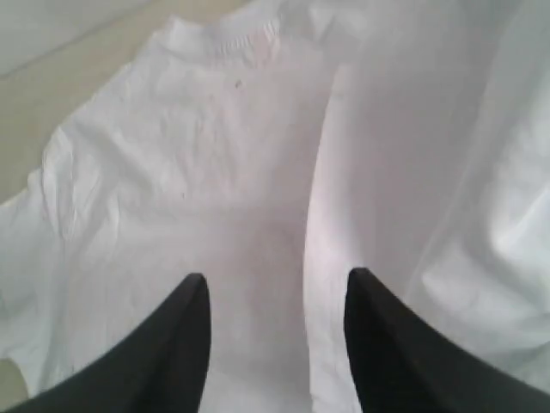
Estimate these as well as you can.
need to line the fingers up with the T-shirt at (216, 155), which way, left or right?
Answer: left
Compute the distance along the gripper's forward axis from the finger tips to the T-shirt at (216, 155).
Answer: about 6.6 in
